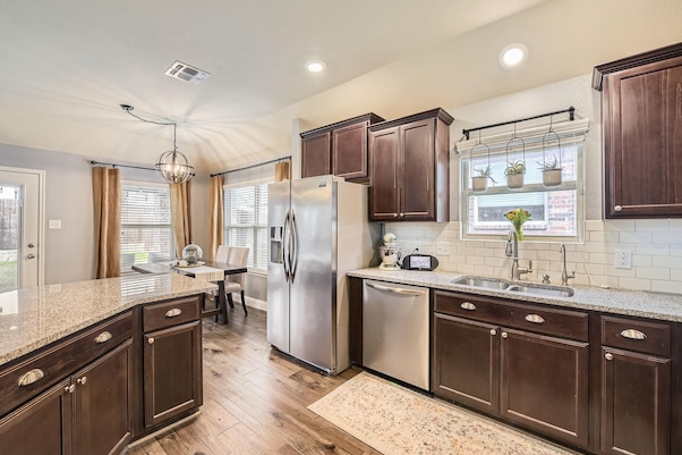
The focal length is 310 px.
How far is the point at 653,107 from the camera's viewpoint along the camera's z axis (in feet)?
6.10

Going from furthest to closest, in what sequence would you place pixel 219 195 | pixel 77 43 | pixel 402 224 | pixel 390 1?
pixel 219 195 > pixel 402 224 > pixel 77 43 > pixel 390 1

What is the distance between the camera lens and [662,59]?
183 centimetres

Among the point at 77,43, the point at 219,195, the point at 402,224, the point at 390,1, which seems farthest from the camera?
the point at 219,195

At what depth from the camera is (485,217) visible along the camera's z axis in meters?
2.87

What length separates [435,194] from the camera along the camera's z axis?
109 inches

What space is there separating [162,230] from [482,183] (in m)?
5.22

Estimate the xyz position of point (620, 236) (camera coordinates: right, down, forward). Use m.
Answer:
(2.01, 0.07, 2.26)

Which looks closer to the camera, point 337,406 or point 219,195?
point 337,406

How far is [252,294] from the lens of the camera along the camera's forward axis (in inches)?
201

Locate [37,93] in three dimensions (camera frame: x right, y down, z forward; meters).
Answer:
(-3.17, -1.39, 3.12)

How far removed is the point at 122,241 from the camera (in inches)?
195

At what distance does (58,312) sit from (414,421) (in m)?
2.23

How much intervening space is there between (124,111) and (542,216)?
4.61 meters

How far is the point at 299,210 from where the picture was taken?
118 inches

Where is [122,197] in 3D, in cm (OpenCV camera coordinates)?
(-361, -49, 497)

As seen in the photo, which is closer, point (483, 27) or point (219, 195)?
point (483, 27)

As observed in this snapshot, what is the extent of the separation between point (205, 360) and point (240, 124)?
2953 mm

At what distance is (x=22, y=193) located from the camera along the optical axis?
3912 millimetres

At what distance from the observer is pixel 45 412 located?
120 centimetres

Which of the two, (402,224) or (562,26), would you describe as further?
(402,224)

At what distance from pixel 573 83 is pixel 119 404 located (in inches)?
147

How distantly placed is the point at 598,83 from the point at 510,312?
1706mm
